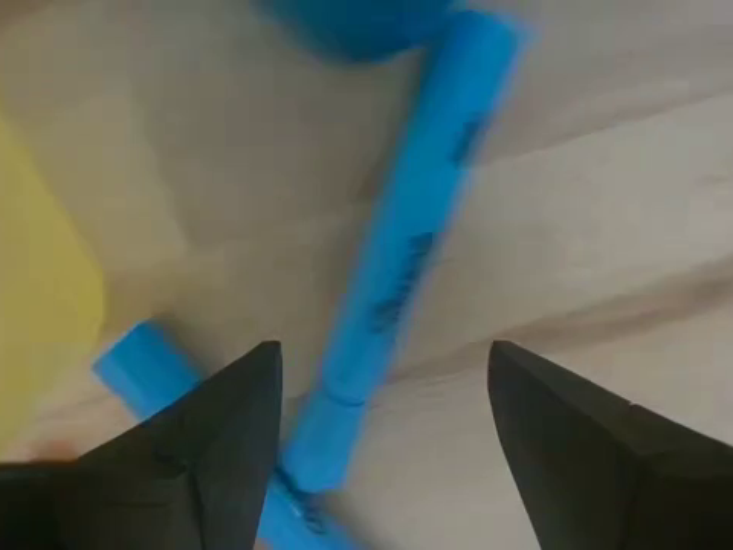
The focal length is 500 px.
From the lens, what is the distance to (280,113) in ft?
0.408

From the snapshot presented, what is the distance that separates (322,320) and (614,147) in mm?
88

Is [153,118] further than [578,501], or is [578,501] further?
[153,118]

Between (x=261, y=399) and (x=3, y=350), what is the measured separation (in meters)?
0.099

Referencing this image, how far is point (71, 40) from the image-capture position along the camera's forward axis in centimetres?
11.9

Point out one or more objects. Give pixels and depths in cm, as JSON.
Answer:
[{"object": "blue marker", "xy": [400, 275], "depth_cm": 11.9}]

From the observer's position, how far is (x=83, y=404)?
0.138 metres

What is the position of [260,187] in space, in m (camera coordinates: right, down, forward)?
(-0.028, -0.023, 0.128)

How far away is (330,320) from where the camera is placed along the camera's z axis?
136mm

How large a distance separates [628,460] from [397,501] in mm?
100

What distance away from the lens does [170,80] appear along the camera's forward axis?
12.2 cm

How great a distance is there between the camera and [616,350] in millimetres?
142

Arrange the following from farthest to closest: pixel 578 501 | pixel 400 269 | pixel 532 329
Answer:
1. pixel 532 329
2. pixel 400 269
3. pixel 578 501

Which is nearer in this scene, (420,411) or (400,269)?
(400,269)

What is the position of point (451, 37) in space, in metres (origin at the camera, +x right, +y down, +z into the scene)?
(0.019, -0.054, 0.114)

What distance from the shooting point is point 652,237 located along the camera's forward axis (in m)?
0.135

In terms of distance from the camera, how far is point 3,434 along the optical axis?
139 mm

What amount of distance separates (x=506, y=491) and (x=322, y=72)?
0.426 feet
